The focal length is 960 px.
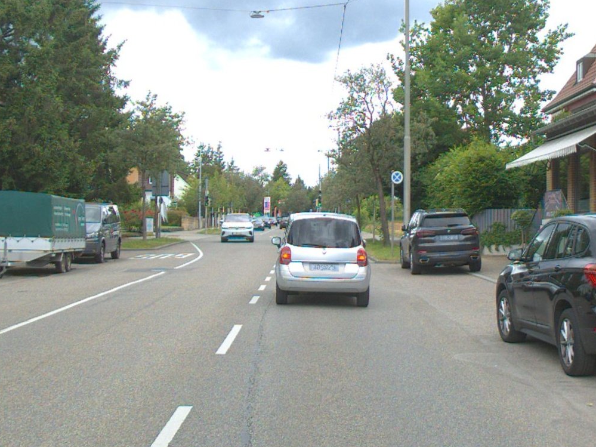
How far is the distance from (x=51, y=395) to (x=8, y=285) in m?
14.2

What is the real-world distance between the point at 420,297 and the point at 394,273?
28.0 ft

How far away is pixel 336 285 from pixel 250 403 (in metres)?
8.15

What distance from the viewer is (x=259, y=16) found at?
39429 millimetres

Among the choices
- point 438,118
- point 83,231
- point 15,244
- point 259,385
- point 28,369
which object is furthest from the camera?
point 438,118

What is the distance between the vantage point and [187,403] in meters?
7.84

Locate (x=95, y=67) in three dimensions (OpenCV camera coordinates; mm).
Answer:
(-11536, -8470, 55518)

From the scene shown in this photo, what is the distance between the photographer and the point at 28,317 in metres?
14.6

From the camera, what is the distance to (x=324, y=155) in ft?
180

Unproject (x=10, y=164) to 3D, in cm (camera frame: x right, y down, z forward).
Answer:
(-1259, -247, 4295)

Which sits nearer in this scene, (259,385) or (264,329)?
(259,385)

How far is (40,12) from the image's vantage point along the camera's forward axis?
41989mm

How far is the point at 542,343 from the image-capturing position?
38.9ft

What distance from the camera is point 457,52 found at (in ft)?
149

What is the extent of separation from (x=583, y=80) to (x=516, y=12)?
7.17m

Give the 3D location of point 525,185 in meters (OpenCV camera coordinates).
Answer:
(9.28, -1.46, 38.80)

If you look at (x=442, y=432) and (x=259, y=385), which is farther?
(x=259, y=385)

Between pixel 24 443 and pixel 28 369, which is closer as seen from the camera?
pixel 24 443

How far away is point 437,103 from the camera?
1760 inches

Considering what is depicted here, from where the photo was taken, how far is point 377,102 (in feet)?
140

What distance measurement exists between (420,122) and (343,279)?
3208 centimetres

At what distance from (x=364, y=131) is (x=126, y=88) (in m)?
20.5

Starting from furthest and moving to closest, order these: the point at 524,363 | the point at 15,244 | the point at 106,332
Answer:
the point at 15,244 → the point at 106,332 → the point at 524,363
